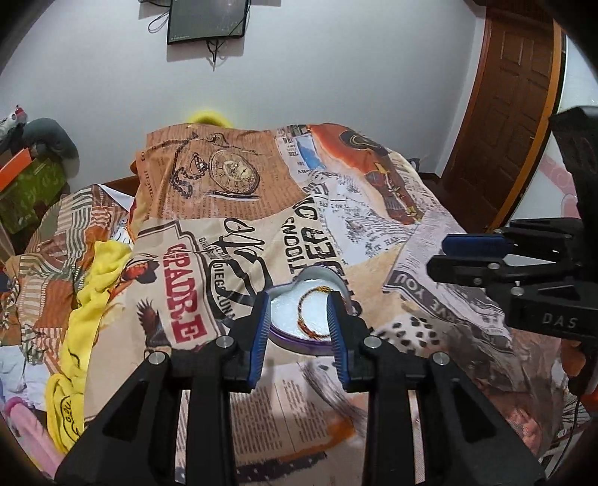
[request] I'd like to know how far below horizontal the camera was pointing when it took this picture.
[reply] 44°
